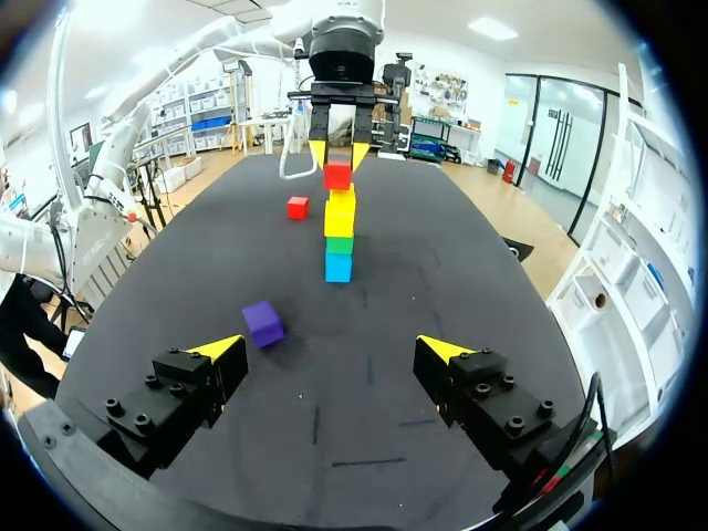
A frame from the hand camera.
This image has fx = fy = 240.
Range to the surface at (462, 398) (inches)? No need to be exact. 2 in
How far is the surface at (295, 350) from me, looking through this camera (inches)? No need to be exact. 8 in
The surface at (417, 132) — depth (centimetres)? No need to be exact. 338 cm
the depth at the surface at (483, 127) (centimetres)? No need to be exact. 333 cm
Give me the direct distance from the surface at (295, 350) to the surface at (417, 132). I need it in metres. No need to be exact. 4.09 m
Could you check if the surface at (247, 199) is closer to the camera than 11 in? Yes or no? No
